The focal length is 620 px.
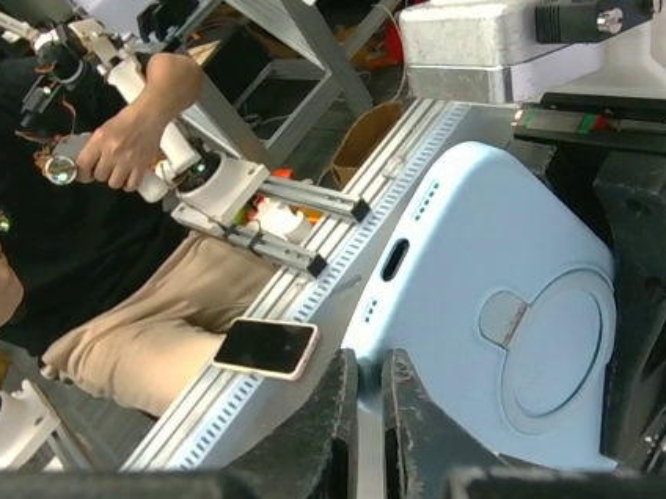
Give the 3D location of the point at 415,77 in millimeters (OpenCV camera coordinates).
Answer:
(23, -47, 169)

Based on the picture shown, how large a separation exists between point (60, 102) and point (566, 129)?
0.94m

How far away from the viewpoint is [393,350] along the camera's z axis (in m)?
0.14

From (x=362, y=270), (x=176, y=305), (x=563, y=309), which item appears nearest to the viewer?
(x=563, y=309)

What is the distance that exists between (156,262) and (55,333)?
0.21 metres

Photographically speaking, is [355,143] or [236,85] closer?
[355,143]

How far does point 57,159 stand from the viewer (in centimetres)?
94.7

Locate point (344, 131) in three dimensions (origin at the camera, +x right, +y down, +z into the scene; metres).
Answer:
(0.050, -0.469, 2.478)

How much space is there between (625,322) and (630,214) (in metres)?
0.04

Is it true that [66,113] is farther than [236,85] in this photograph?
No

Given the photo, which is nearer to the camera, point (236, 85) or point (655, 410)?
point (655, 410)

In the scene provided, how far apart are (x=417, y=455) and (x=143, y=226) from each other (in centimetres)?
114.9

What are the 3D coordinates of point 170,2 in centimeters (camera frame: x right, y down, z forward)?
(-54.9, -83.9, 217.2)

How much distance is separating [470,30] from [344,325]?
2.187ft

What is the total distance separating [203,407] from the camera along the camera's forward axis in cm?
84.4

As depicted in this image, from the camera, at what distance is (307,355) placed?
30.86 inches

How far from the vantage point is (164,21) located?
215.0cm

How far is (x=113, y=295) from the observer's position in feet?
3.63

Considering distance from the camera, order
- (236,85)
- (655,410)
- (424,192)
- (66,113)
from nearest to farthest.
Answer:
(424,192), (655,410), (66,113), (236,85)

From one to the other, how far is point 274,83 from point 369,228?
2162mm

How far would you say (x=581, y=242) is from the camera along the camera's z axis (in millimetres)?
176

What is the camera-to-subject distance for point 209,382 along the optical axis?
0.87 m

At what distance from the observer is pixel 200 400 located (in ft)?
2.80
